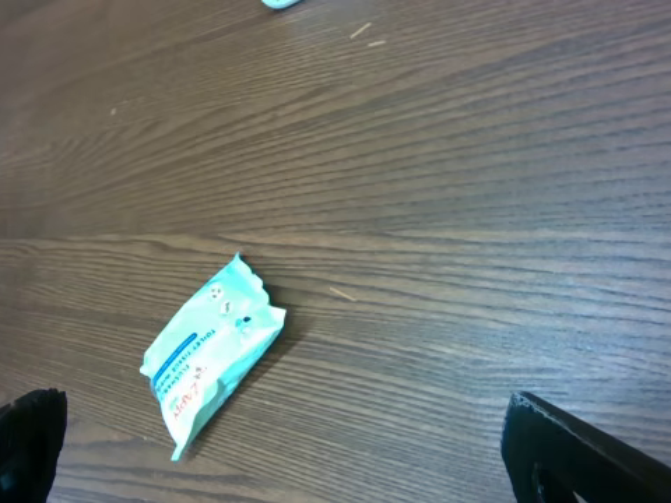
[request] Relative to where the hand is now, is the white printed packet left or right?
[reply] Left.
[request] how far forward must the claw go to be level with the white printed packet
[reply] 0.176 m.
